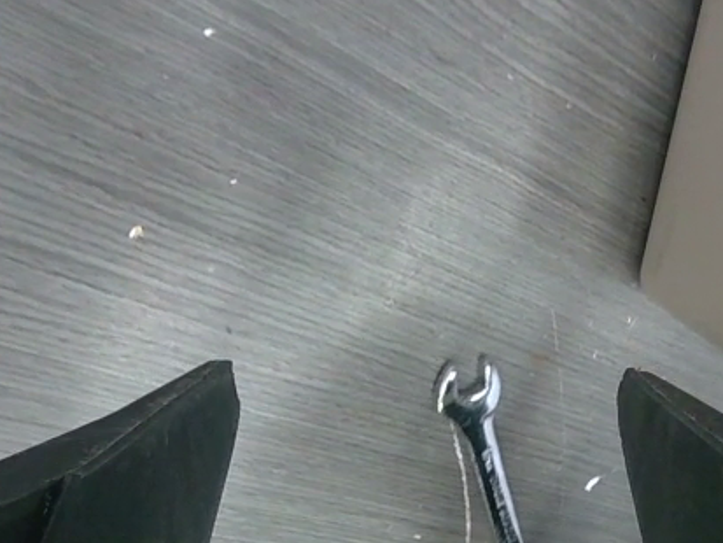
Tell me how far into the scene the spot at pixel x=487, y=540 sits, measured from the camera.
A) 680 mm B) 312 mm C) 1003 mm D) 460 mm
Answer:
B
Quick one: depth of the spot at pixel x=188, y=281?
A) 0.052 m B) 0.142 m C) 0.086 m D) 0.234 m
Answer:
D
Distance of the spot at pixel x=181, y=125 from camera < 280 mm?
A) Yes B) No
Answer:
A
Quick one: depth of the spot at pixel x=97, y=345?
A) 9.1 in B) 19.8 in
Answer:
A
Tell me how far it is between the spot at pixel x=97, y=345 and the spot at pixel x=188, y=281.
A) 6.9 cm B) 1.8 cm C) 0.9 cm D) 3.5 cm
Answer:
D
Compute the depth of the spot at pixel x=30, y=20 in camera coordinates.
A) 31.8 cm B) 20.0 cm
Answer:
B
